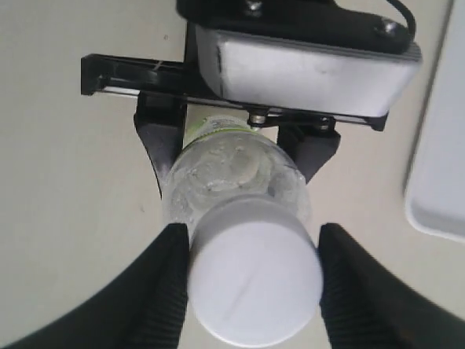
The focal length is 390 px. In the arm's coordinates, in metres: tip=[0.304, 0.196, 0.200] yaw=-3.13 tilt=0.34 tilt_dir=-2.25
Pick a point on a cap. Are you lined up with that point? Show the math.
Cap: pixel (255, 276)
Where the gripper would land: (192, 158)
Gap right in the picture ≈ -0.005 m, after correcting for the viewing angle (in raw pixels, the point is right of the landing spot)
Gap up in the picture ≈ 0.002 m
Picture right, in the arm's axes = (cos(yaw), sin(yaw)) = (cos(-3.13), sin(-3.13)) = (-1.000, -0.012)
Picture up, in the arm's axes = (-sin(yaw), cos(yaw)) = (0.012, -1.000)
Move = gap right * picture right + gap up * picture up = -0.005 * (-1.000, -0.012) + 0.002 * (0.012, -1.000) = (0.005, -0.002) m
New position = tip + move = (0.304, 0.196) + (0.005, -0.002) = (0.309, 0.194) m
Length of the move = sqrt(0.005^2 + (-0.002)^2) = 0.005 m
Lined up (within 0.02 m)? 0.005 < 0.02, so yes
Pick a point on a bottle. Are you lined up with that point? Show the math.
Bottle: pixel (234, 187)
Where the gripper would land: (192, 158)
Gap right in the picture ≈ -0.001 m
Gap up in the picture ≈ 0.014 m, after correcting for the viewing angle (in raw pixels, the point is below the landing spot)
Picture right, in the arm's axes = (cos(yaw), sin(yaw)) = (cos(-3.13), sin(-3.13)) = (-1.000, -0.012)
Picture up, in the arm's axes = (-sin(yaw), cos(yaw)) = (0.012, -1.000)
Move = gap right * picture right + gap up * picture up = -0.001 * (-1.000, -0.012) + 0.014 * (0.012, -1.000) = (0.001, -0.014) m
New position = tip + move = (0.304, 0.196) + (0.001, -0.014) = (0.305, 0.182) m
Length of the move = sqrt(0.001^2 + (-0.014)^2) = 0.014 m
Lined up (within 0.02 m)? 0.014 < 0.02, so yes
